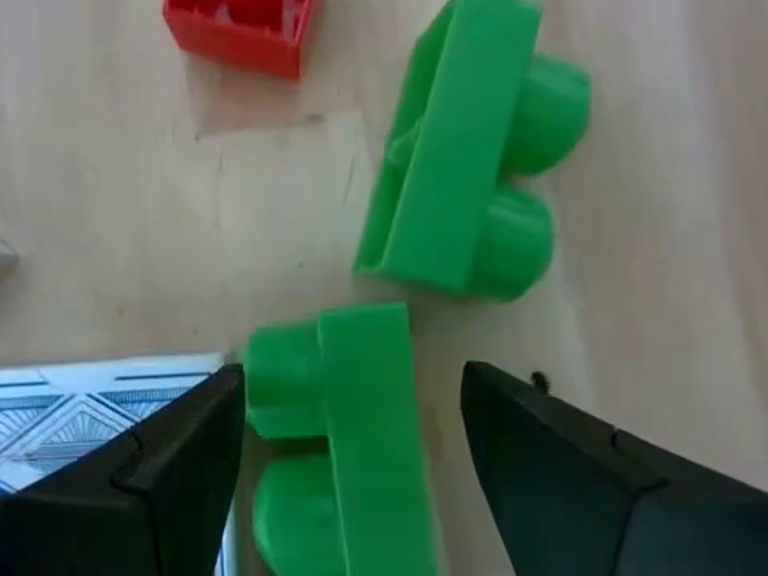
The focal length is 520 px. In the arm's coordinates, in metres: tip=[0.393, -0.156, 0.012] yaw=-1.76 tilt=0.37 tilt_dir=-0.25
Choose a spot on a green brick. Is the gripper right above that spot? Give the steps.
Green brick: at (340, 424)
Spot straight below the gripper: (360, 383)
Offset right in the picture ≈ -0.005 m
Offset up in the picture ≈ -0.007 m
Picture right, in the arm's axes = (cos(yaw), sin(yaw)) = (cos(-1.76), sin(-1.76)) = (-0.188, -0.982)
Picture up, in the arm's axes = (-sin(yaw), cos(yaw)) = (0.982, -0.188)
Move = offset right * picture right + offset up * picture up = -0.005 * (-0.188, -0.982) + (-0.007) * (0.982, -0.188) = (-0.006, 0.006) m
New position = tip + move = (0.393, -0.156) + (-0.006, 0.006) = (0.387, -0.150) m
Length of the move = sqrt((-0.006)^2 + 0.006^2) = 0.008 m
Lined up (within 0.02 m)? 0.008 < 0.02, so yes
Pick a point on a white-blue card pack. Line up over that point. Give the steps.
White-blue card pack: at (77, 431)
Spot straight below the gripper: (360, 383)
Offset right in the picture ≈ -0.063 m
Offset up in the picture ≈ -0.012 m
Picture right, in the arm's axes = (cos(yaw), sin(yaw)) = (cos(-1.76), sin(-1.76)) = (-0.188, -0.982)
Picture up, in the arm's axes = (-sin(yaw), cos(yaw)) = (0.982, -0.188)
Move = offset right * picture right + offset up * picture up = -0.063 * (-0.188, -0.982) + (-0.012) * (0.982, -0.188) = (0.000, 0.064) m
New position = tip + move = (0.393, -0.156) + (0.000, 0.064) = (0.393, -0.092) m
Length of the move = sqrt(0.000^2 + 0.064^2) = 0.064 m
Already lined up (within 0.02 m)? 0.064 >= 0.02, so no
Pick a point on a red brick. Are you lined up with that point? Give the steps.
Red brick: at (242, 29)
Spot straight below the gripper: (360, 383)
Offset right in the picture ≈ -0.025 m
Offset up in the picture ≈ 0.077 m
Picture right, in the arm's axes = (cos(yaw), sin(yaw)) = (cos(-1.76), sin(-1.76)) = (-0.188, -0.982)
Picture up, in the arm's axes = (-sin(yaw), cos(yaw)) = (0.982, -0.188)
Move = offset right * picture right + offset up * picture up = -0.025 * (-0.188, -0.982) + 0.077 * (0.982, -0.188) = (0.080, 0.010) m
New position = tip + move = (0.393, -0.156) + (0.080, 0.010) = (0.473, -0.146) m
Length of the move = sqrt(0.080^2 + 0.010^2) = 0.081 m
Lined up (within 0.02 m)? 0.081 >= 0.02, so no
